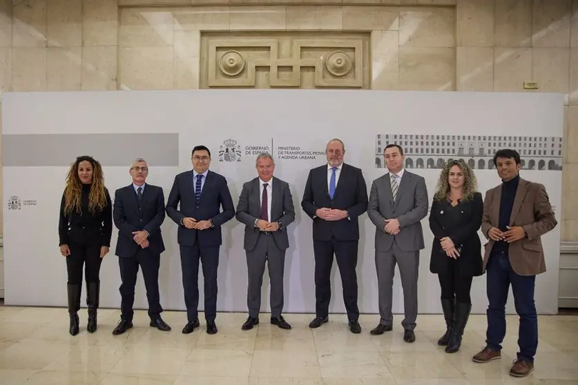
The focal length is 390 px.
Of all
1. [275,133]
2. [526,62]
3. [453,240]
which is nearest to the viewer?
[453,240]

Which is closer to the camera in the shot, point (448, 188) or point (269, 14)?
point (448, 188)

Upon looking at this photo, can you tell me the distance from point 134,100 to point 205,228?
1.89 metres

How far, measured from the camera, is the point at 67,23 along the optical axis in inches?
219

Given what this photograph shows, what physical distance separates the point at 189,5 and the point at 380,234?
14.0 ft

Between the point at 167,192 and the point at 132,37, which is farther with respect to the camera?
the point at 132,37

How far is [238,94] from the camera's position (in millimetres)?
4445

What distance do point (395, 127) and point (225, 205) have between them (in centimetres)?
213

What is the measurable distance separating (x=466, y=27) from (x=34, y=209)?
241 inches

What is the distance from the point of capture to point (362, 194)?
3920 millimetres

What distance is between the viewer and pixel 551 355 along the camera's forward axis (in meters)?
3.41

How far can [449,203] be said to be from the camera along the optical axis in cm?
331

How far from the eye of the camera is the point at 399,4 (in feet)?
18.1

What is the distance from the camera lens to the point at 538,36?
213 inches

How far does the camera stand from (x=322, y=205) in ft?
12.9

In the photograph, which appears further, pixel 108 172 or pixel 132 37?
pixel 132 37

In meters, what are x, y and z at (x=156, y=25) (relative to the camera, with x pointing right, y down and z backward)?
(-1.92, -2.41, -5.59)

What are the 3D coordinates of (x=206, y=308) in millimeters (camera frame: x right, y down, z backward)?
(-814, 1153, -3832)

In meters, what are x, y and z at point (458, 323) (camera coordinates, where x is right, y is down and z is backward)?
(1.47, 1.14, -3.35)

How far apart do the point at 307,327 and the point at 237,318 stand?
0.81m

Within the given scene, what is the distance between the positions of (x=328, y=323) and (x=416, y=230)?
4.58 feet

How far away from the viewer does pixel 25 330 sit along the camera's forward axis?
12.8 feet

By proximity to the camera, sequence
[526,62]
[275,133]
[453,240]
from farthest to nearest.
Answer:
1. [526,62]
2. [275,133]
3. [453,240]
